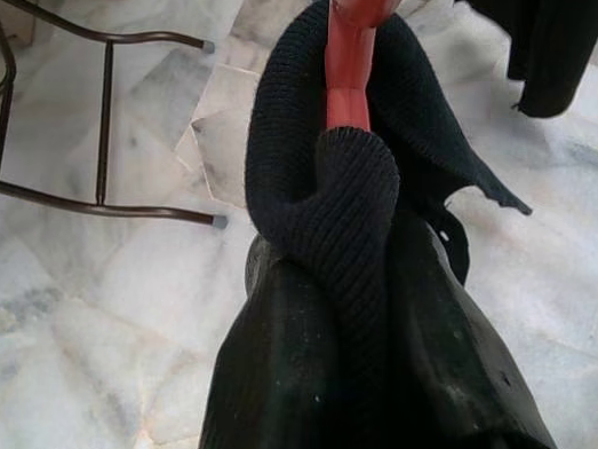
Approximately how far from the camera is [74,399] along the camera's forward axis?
0.873 metres

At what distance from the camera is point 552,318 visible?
0.731 m

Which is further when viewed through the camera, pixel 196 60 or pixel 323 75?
pixel 196 60

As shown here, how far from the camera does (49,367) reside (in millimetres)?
909

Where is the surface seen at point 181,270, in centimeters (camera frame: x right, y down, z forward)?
(-22.8, 9.0, 90.8)

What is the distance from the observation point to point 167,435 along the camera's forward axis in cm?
80.8

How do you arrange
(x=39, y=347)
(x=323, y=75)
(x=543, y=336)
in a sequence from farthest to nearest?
(x=39, y=347) > (x=543, y=336) > (x=323, y=75)

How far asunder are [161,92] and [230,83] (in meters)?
0.172

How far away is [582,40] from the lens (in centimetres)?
53.3

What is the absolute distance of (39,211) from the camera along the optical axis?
1.054 meters

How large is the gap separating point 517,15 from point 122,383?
0.866 metres

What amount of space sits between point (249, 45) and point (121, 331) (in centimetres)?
68.2

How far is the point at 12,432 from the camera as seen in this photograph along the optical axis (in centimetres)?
88.5

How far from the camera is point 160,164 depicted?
1.012 metres

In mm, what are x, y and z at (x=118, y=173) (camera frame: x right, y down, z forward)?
(-399, -112, 1031)

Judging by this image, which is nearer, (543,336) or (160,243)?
(543,336)

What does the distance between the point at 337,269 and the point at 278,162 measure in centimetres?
2.8

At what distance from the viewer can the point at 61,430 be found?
33.93 inches

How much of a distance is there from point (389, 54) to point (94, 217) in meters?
1.017

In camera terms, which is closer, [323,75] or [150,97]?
[323,75]

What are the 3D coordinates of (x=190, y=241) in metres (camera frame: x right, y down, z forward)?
(-0.215, 0.033, 0.926)

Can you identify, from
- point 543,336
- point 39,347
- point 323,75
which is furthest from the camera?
point 39,347

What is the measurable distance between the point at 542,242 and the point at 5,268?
3.530ft
